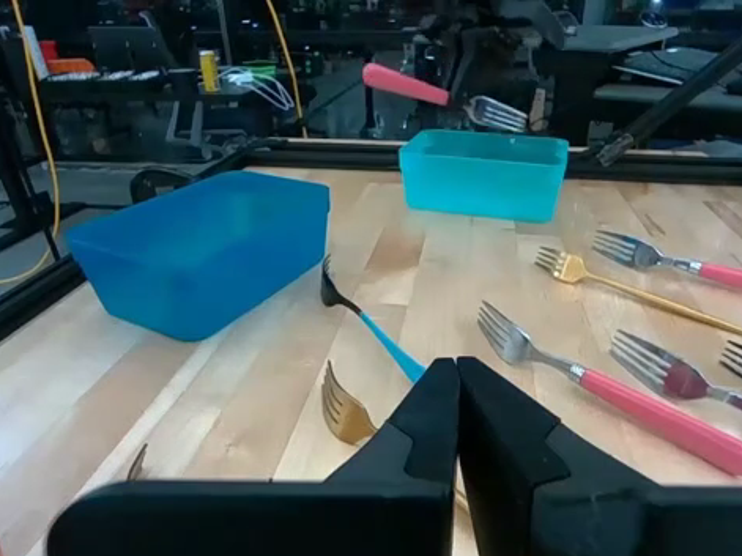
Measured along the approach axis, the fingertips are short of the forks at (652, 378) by 0.186 meters.
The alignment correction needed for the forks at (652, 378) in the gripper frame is 0.146 meters to the right and 0.107 meters down.
